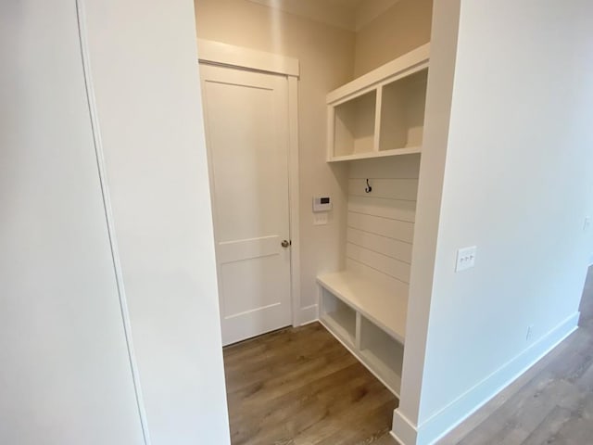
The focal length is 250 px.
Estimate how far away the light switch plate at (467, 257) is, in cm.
124.6
